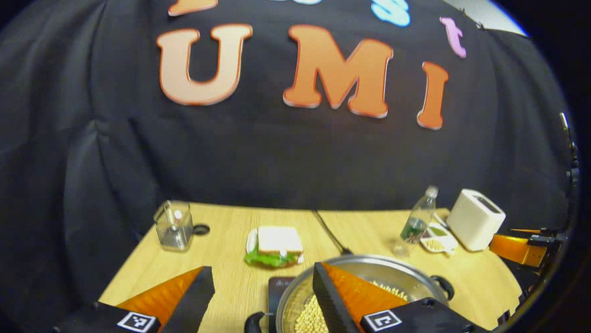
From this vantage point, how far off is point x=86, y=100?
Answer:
419 mm
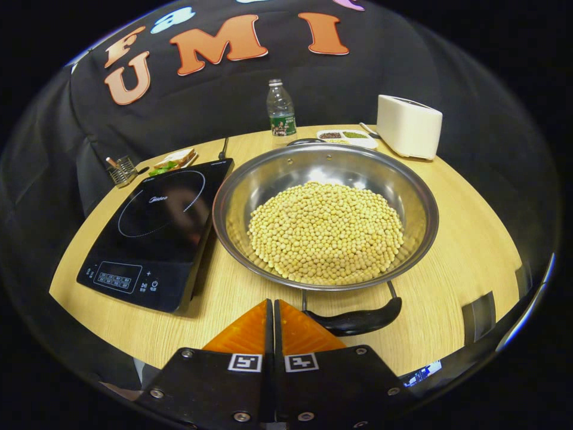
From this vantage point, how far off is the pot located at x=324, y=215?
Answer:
238 mm
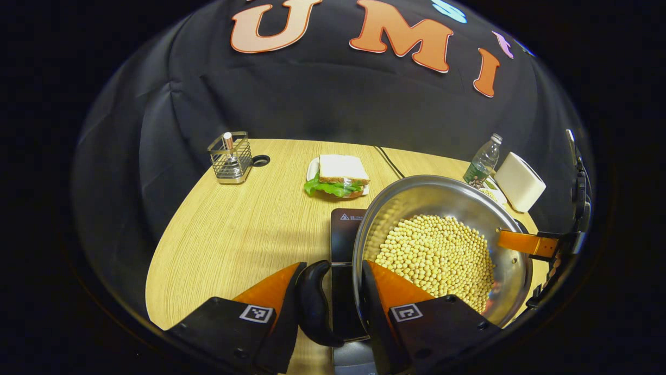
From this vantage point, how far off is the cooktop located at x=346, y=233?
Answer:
192 mm
